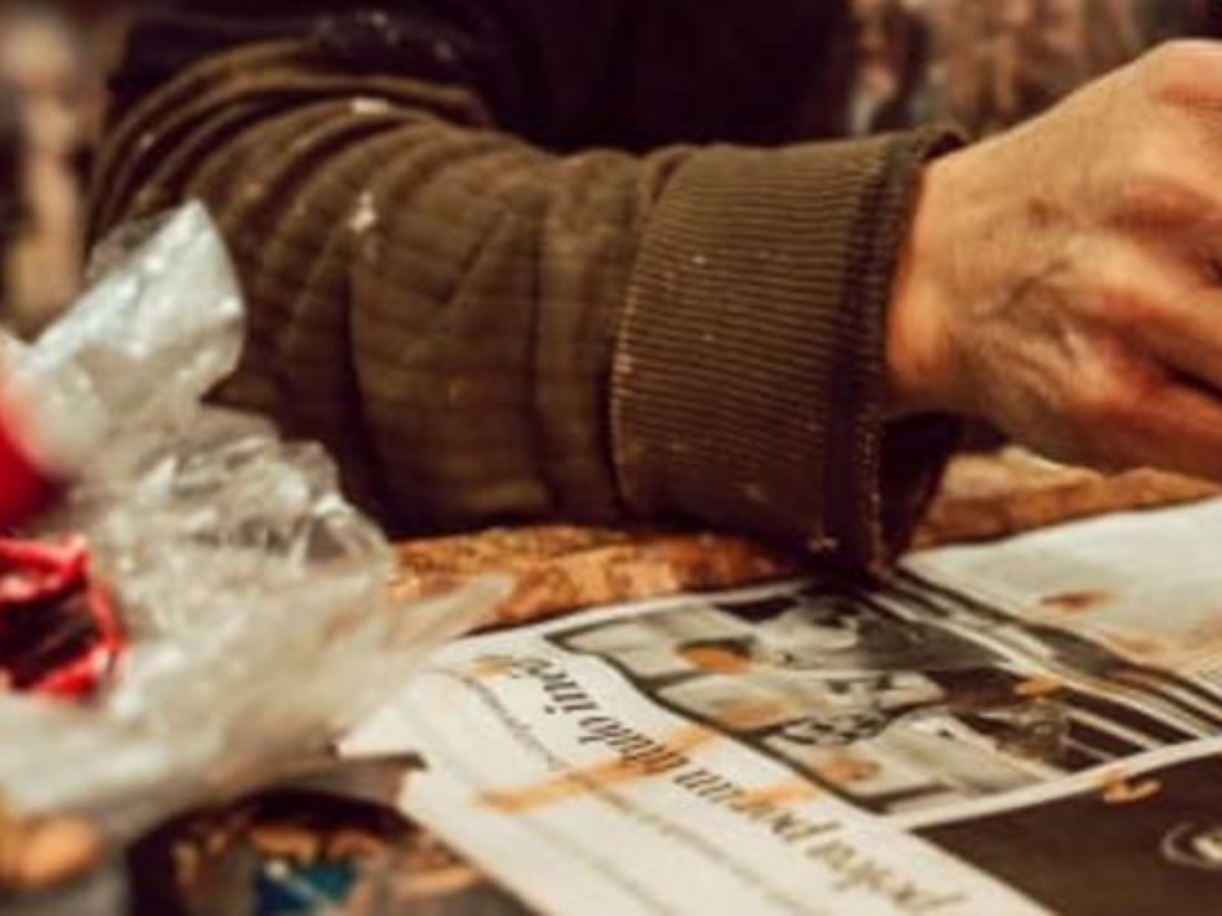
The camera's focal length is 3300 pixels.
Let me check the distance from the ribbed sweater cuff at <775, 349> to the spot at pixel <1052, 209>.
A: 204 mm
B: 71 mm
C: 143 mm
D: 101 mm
B
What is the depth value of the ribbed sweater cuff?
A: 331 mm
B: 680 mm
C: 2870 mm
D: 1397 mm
B
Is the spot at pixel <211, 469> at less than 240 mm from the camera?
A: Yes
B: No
B
